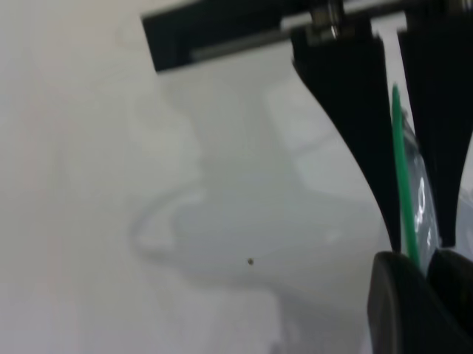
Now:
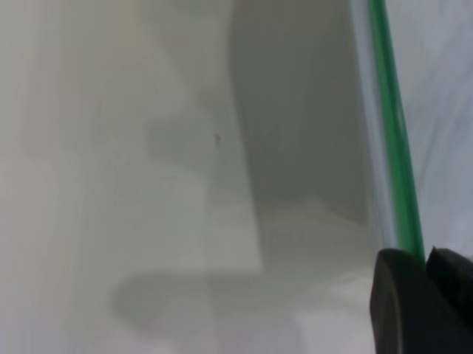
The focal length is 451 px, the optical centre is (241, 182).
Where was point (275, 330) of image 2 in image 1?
out of view
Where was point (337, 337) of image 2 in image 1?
out of view
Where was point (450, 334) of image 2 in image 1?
on the gripper
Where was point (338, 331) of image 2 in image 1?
out of view
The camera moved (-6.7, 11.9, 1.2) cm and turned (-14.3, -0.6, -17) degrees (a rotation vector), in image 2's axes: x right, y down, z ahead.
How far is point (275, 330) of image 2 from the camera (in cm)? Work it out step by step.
In image 1: out of view, so can't triangulate
Depth by eye ≈ 23.9 cm
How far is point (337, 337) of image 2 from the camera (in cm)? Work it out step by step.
In image 1: out of view, so can't triangulate
Depth by eye ≈ 24.3 cm
